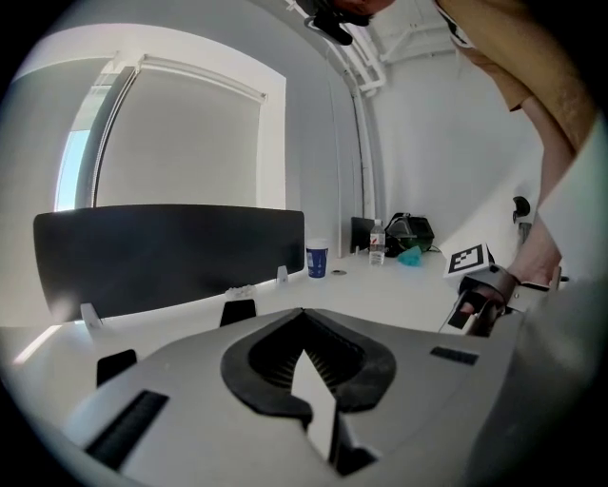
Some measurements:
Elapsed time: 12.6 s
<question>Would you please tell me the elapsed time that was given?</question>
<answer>The elapsed time is 12.6 s.</answer>
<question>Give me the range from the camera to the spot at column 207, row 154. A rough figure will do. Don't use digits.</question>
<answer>Forty-eight centimetres.</answer>
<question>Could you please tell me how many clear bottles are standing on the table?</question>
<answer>There is one clear bottle on the table.</answer>
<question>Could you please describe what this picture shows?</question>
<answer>A wide-angle view from a gripper shows a white desk with a dark divider, a cup, a bottle and a dark bag on it, beside a window with a blind, while a person reaches in from the right.</answer>
